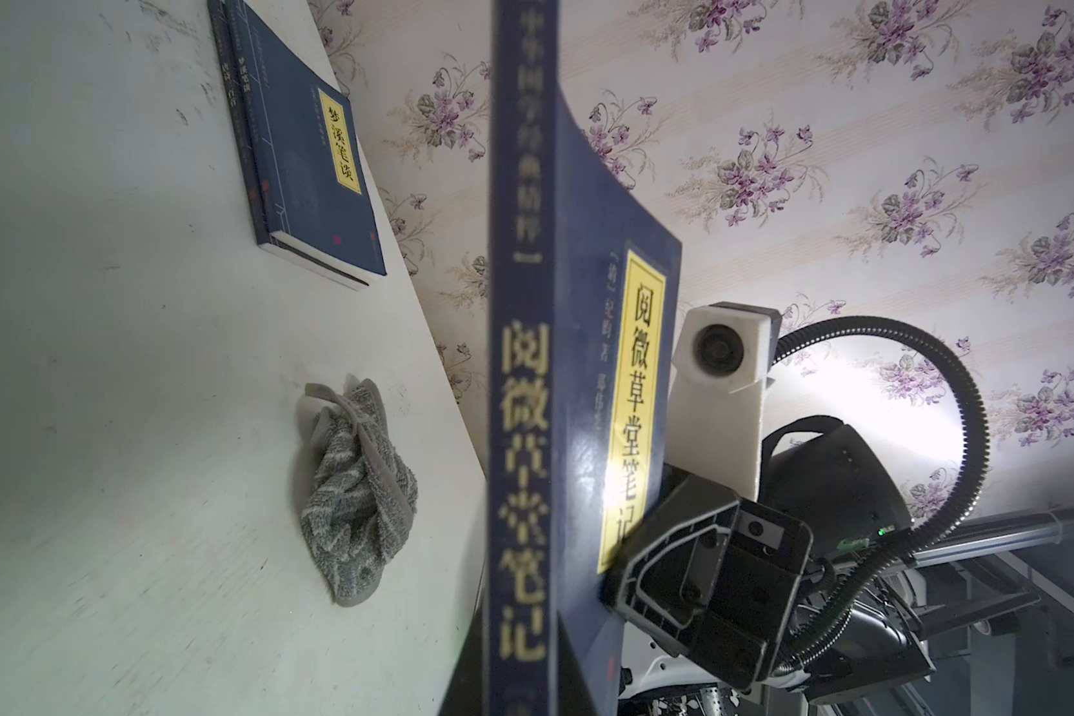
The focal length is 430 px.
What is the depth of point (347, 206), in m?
0.406
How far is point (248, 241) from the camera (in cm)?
30.5
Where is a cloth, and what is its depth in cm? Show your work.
Location: (356, 490)
Edge pixels: (356, 604), (364, 379)
Size in the image = sqrt((364 - 356)^2 + (604 - 379)^2) = 225 px
Physical size: about 16.7 cm
Distance from the camera = focal length * physical size / size in the image = 430 * 16.7 / 225 = 31.9 cm
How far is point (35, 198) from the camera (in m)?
0.186
